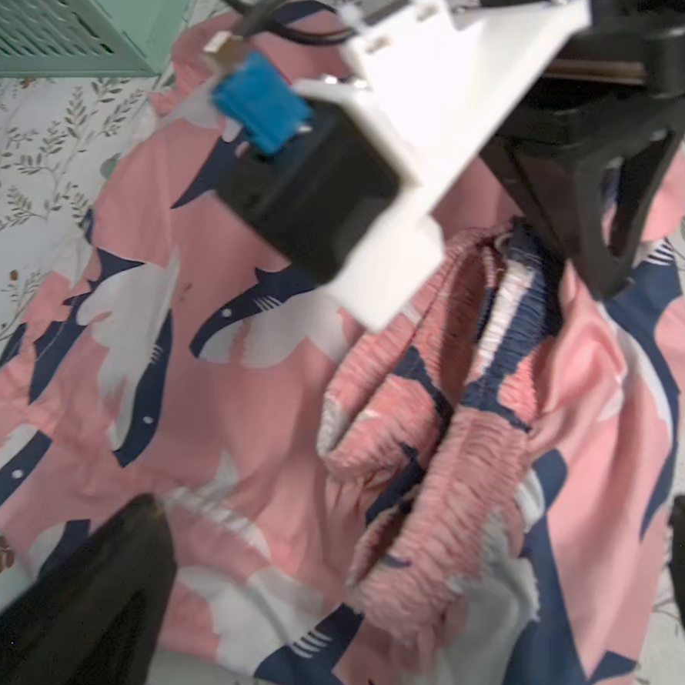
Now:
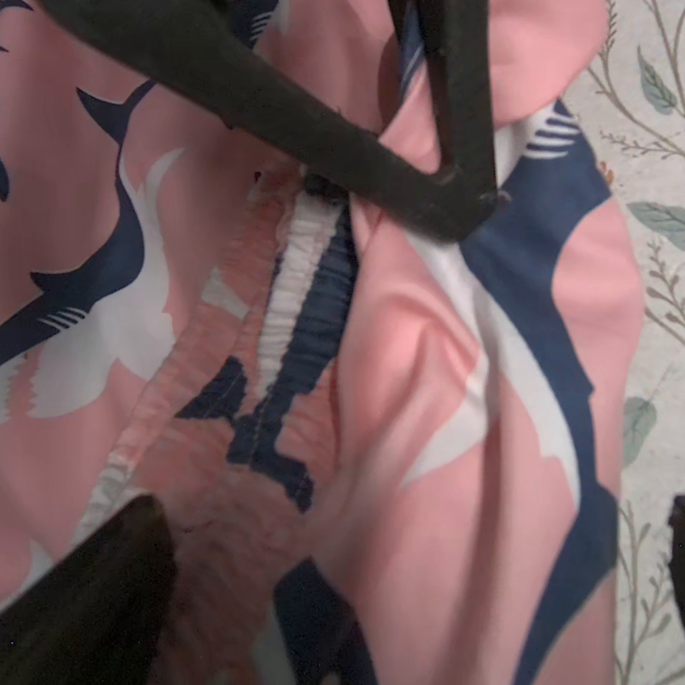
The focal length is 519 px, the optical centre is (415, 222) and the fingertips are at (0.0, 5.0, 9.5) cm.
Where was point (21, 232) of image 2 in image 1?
[253, 239]
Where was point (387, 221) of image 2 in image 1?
[582, 282]
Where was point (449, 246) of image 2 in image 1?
[600, 302]
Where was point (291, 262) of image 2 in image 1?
[502, 297]
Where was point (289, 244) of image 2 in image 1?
[502, 287]
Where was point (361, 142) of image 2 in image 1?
[590, 238]
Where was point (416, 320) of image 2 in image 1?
[596, 338]
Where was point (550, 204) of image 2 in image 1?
[655, 289]
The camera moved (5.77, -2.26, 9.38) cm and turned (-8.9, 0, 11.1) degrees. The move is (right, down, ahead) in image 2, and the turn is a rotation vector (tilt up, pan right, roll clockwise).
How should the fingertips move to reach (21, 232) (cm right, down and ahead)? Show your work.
Match in image 1: (253, 239)
Lens distortion: small
Without the rotation = (253, 239) rotated by (8.9, 0, -11.1) degrees = (251, 190)
Parallax in x = 251 - 21 = 230 px
Pixels from centre = 251 - 415 = -164 px
Depth = (focal length * move right - pixels from centre * move ahead) / parallax = (519 * 5.77 - (-164) * 9.38) / 230 = (2994.63 - (-1538.32)) / 230 = 4532.95 / 230 = 19.7 cm
Right of the camera = (x - centre x) * depth / focal length = (21 - 415) * 19.7 / 519 = -15.0 cm
Down from the camera = (y - centre y) * depth / focal length = (232 - 222) * 19.7 / 519 = 0.4 cm
Offset = (right, down, depth) - fingertips = (-15.0, 0.4, 19.7) - (0.0, 5.0, 9.5) = (-15.0, -4.6, 10.2) cm
Between the fingers? no
